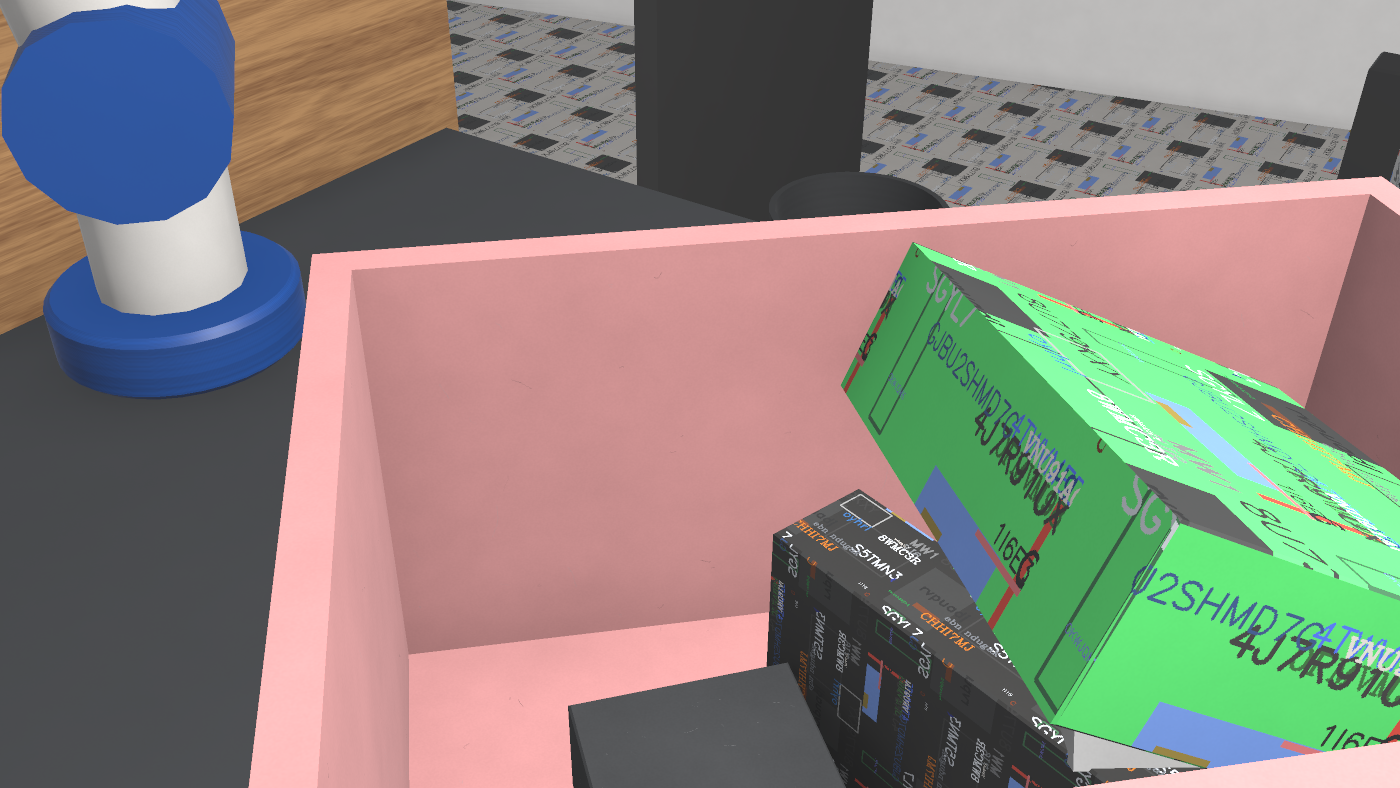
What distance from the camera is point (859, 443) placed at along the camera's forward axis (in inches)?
20.00

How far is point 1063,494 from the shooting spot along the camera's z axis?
1.093 ft

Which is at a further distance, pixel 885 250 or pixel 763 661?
pixel 763 661

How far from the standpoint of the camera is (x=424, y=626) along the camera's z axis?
51.9 cm

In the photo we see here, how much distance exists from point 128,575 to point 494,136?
2.77m

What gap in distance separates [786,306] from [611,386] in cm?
6.6

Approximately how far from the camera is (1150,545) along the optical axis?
0.30 m

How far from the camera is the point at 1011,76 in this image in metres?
3.57

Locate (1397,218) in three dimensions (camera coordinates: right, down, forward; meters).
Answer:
(0.242, -0.061, 0.474)

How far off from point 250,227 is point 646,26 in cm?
146.3

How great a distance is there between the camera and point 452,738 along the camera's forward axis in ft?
1.61

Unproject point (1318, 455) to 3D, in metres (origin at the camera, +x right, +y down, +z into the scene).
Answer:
(0.191, 0.019, 0.422)

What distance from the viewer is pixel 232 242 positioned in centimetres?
68.7

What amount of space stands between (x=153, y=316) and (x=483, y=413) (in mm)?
284

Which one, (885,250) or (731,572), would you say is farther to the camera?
(731,572)

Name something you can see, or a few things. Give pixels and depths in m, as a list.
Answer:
- box [1139,522]: 0.303 m

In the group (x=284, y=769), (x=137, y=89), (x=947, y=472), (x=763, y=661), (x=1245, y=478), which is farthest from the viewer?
(x=137, y=89)

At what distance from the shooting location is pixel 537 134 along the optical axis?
3248mm
